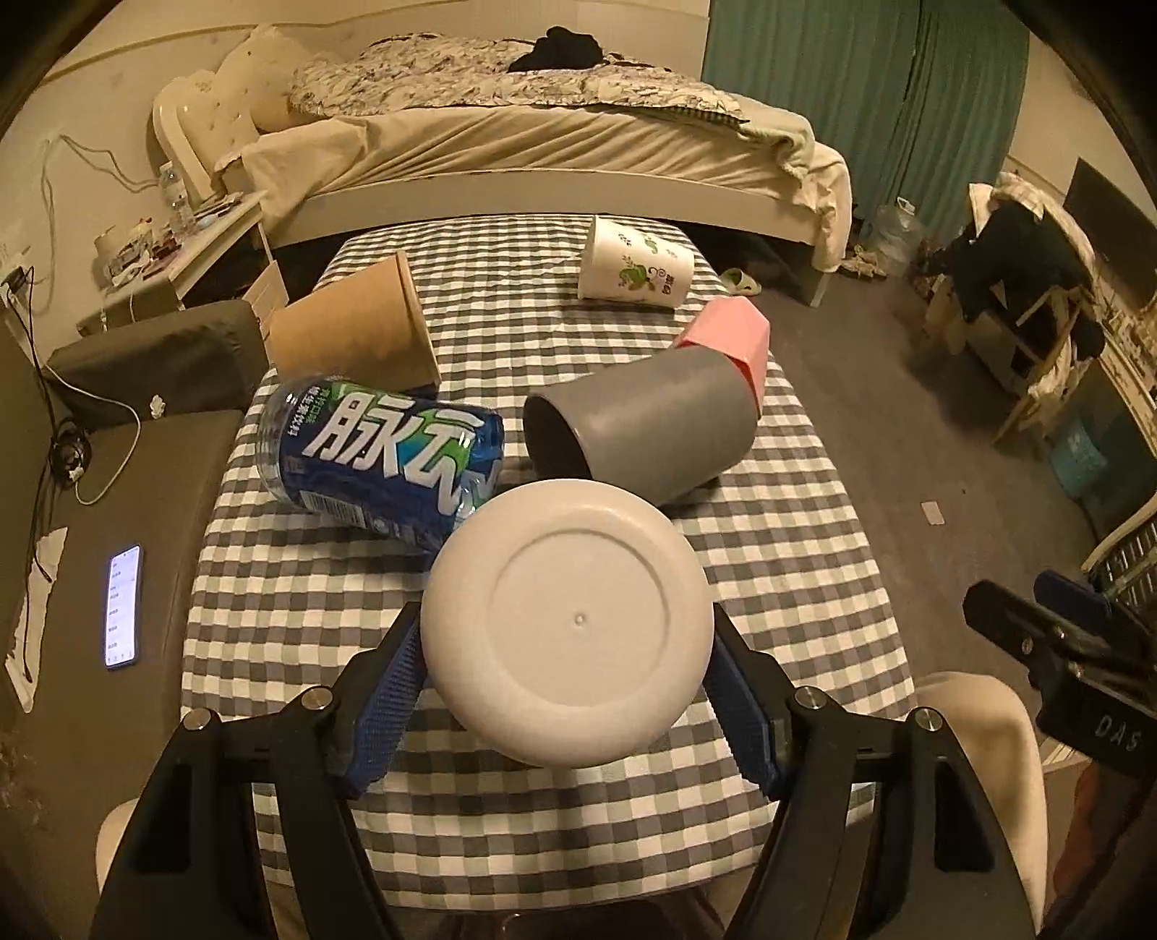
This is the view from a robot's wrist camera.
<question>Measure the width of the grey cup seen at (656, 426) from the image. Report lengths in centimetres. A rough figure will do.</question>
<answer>About 6cm.</answer>
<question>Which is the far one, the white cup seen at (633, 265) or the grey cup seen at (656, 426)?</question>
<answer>The white cup lies farther out.</answer>
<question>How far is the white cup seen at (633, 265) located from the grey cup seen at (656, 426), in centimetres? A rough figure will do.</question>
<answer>About 18cm.</answer>
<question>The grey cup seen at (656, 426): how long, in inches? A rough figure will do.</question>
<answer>5in or so.</answer>
